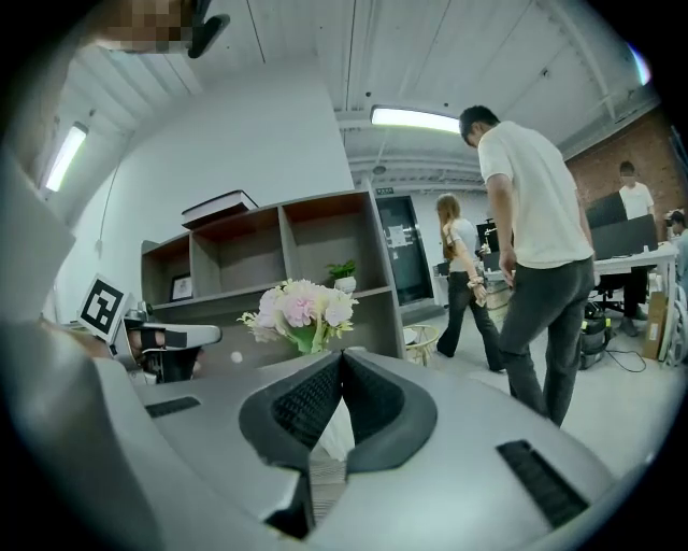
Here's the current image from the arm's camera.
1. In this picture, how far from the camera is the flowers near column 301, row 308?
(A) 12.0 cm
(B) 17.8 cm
(B) 17.8 cm
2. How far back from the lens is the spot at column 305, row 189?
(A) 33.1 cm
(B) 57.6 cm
(B) 57.6 cm
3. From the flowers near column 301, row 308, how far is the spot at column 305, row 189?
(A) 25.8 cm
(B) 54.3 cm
(B) 54.3 cm
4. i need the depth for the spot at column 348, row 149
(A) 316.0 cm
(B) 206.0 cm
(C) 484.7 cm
(B) 206.0 cm
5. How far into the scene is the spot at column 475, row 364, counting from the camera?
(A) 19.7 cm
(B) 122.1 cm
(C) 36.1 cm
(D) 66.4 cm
(B) 122.1 cm
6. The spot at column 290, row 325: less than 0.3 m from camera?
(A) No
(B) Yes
(B) Yes
